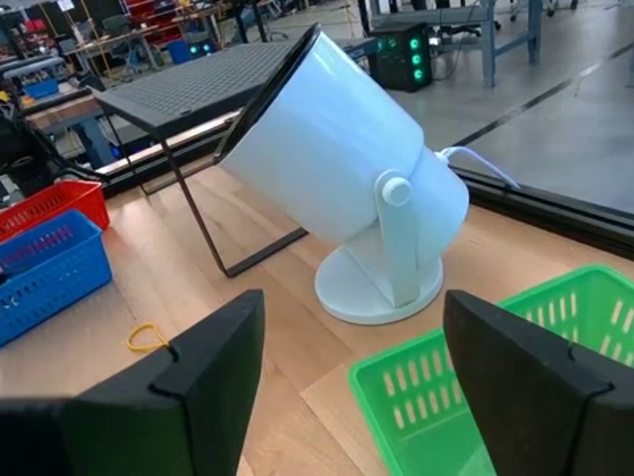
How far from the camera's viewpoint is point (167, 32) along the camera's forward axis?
4.13 m

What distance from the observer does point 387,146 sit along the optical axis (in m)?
0.25

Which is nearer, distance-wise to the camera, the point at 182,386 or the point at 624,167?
the point at 182,386

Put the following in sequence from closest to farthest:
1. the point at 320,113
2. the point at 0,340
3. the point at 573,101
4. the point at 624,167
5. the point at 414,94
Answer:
the point at 320,113 < the point at 0,340 < the point at 624,167 < the point at 573,101 < the point at 414,94

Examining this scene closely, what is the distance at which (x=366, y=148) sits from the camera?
0.789 ft

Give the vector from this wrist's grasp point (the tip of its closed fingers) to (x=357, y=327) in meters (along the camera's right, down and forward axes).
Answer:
(0.018, 0.047, 0.206)

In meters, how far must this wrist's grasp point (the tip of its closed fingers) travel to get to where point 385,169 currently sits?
0.15

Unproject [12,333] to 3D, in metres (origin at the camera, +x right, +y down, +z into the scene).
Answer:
(-0.289, 0.091, 0.407)

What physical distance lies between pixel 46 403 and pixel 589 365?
7.3 cm

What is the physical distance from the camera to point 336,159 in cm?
23.9

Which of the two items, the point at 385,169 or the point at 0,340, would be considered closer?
the point at 385,169

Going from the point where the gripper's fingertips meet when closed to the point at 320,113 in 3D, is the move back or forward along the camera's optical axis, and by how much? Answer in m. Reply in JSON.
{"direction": "forward", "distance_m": 0.120}

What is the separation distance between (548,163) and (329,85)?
202.9cm

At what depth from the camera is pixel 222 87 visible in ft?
1.27

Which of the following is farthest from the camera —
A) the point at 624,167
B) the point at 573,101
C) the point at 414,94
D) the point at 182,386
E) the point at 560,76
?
the point at 414,94

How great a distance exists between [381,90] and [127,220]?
444 millimetres

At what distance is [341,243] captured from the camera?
288mm

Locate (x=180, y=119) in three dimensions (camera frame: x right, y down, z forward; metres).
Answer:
(-0.107, -0.092, 0.335)

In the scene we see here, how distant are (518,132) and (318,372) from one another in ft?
7.70

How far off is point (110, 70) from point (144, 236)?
13.131 feet

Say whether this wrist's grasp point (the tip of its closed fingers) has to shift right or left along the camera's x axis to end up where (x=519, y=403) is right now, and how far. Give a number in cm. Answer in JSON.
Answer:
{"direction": "right", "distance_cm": 2.4}

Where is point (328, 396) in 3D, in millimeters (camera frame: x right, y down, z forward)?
(7, 100, 272)

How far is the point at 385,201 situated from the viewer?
0.808ft

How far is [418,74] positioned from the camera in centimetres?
320.3

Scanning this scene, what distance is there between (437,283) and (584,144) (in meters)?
2.10

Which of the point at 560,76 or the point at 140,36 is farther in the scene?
the point at 140,36

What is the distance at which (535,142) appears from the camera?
2.14 m
